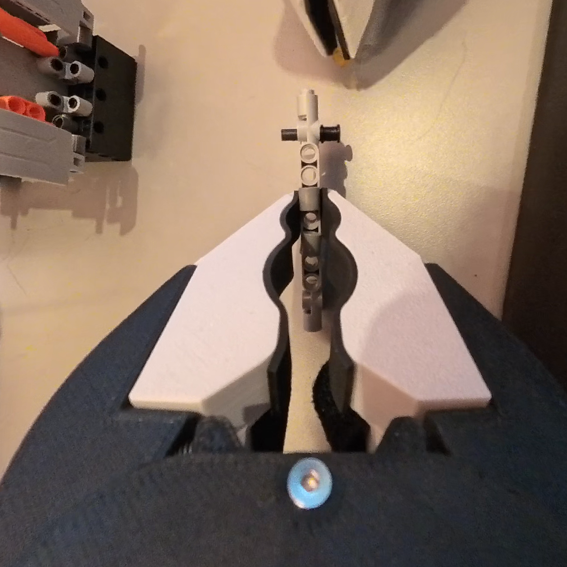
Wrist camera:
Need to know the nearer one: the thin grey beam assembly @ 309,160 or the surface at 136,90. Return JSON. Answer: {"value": "thin grey beam assembly @ 309,160"}
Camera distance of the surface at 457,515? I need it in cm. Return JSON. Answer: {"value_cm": 4.9}
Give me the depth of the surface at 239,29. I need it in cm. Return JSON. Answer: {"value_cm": 16.6}
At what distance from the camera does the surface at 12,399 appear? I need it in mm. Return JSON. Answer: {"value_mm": 241}
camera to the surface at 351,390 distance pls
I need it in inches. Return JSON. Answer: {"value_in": 2.9}
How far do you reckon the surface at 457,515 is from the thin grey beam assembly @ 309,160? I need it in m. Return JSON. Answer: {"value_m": 0.105}
